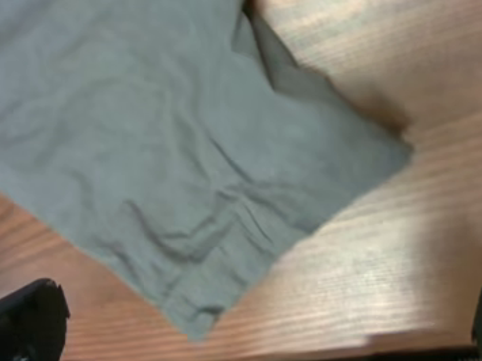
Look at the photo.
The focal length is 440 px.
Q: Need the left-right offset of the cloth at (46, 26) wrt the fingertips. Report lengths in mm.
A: 196 to the left
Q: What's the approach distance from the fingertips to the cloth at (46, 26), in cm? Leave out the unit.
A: 31.3
